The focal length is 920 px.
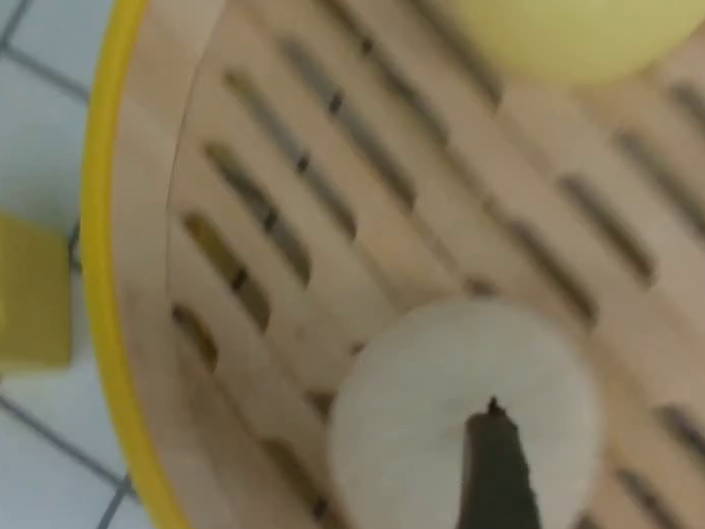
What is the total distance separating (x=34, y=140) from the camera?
279 millimetres

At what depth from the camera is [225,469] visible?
21.7cm

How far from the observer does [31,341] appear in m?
0.245

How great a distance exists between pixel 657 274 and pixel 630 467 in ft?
0.137

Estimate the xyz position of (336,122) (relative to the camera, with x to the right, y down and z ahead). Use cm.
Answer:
(-0.4, -3.5, 22.8)

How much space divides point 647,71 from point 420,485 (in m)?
0.106

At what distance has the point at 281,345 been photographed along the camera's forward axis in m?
0.221

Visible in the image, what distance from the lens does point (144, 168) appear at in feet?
0.752

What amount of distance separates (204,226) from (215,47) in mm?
47

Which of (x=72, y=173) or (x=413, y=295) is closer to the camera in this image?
(x=413, y=295)

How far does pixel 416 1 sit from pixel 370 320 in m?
0.079

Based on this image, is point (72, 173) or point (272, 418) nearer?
point (272, 418)

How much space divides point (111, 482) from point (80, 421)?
20 mm

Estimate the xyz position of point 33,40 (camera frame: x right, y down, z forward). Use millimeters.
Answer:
(-100, -70, 285)

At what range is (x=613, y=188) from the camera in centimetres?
20.6

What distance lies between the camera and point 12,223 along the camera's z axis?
0.794 ft

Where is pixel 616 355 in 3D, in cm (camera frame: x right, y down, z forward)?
(5.7, 2.0, 20.1)

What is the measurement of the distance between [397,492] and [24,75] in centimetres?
17.6

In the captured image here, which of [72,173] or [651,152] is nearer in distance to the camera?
[651,152]

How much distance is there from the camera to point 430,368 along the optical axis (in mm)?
207

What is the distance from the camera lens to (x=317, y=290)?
0.727 feet
